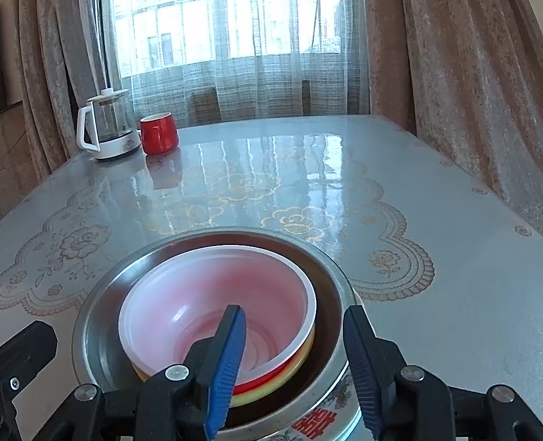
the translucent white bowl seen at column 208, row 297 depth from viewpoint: 22.0 centimeters.
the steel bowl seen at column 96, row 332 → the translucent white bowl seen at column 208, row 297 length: 8.5 centimeters.
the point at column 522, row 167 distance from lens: 86.9 centimeters.
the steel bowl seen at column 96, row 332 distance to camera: 16.8 centimeters.
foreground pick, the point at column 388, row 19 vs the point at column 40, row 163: The point at column 388, row 19.
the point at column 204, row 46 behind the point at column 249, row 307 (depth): 85.2 centimeters.
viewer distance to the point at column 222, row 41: 104.9 centimeters.
